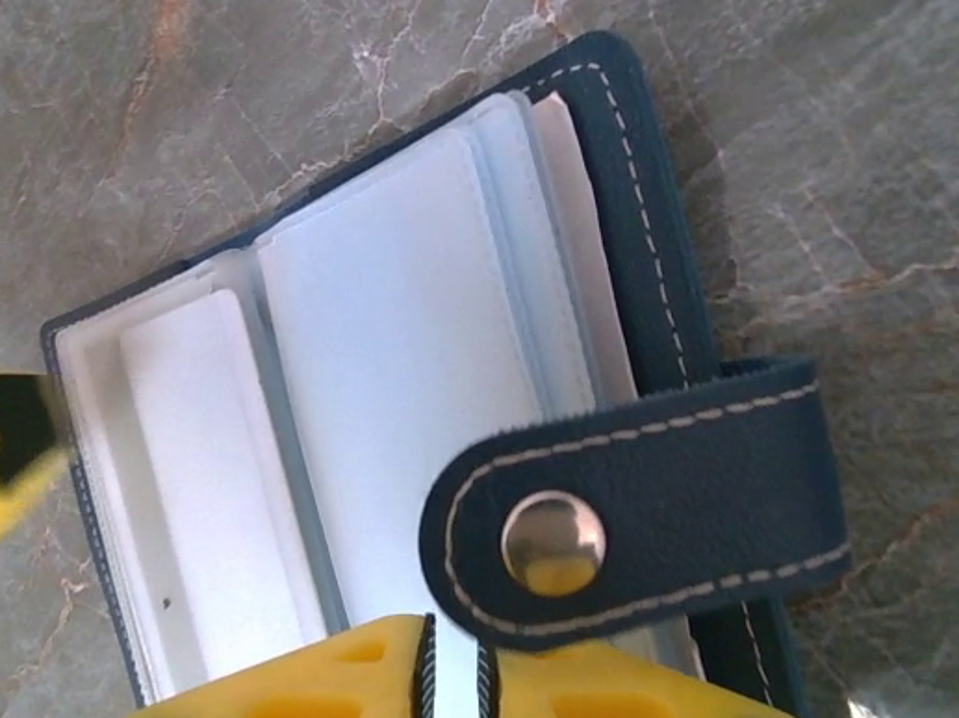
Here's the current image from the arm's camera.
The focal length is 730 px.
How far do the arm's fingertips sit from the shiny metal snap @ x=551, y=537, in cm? That's about 3.6 cm.
